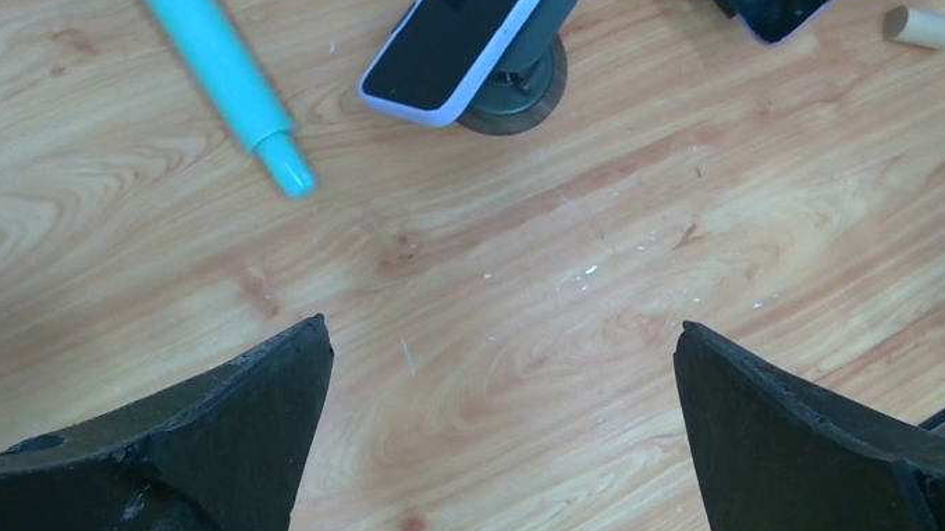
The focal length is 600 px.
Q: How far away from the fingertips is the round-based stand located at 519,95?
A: roughly 26.8 centimetres
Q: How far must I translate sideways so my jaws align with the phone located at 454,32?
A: left by 2.9 centimetres
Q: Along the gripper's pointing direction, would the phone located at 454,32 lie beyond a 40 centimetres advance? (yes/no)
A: no
